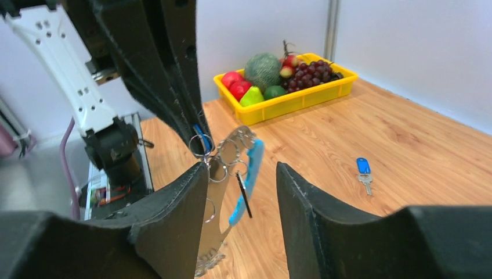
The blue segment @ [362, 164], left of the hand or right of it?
Right
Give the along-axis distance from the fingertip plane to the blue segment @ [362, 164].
Approx. 0.203 m
